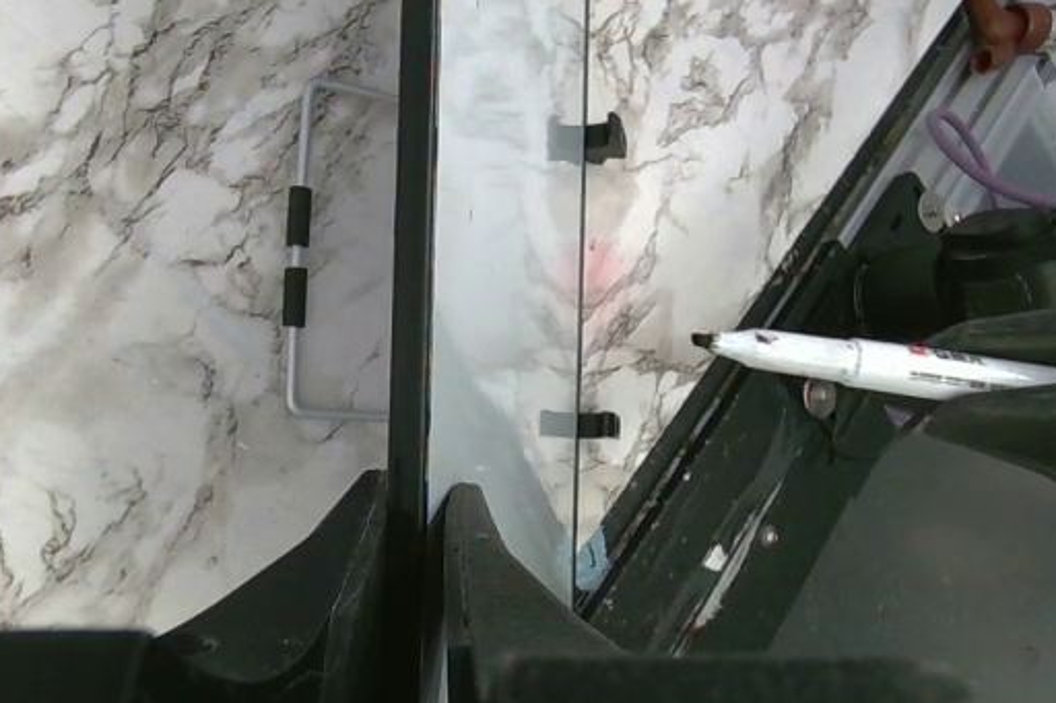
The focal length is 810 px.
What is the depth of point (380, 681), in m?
0.115
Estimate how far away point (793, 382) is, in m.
0.513
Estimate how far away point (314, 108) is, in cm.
36.9
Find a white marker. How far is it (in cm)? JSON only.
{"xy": [892, 370], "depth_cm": 16.3}
